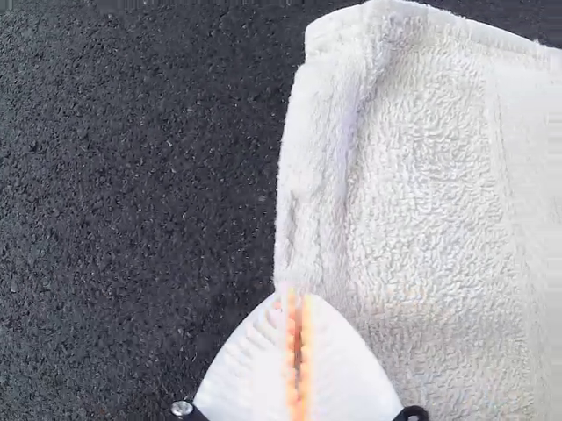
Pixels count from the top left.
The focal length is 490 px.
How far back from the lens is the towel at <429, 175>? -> 14 cm.
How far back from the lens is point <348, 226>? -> 14 cm.
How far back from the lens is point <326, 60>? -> 14 cm.
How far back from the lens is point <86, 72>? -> 13 cm.
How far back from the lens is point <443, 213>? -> 14 cm.
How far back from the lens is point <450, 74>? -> 14 cm.
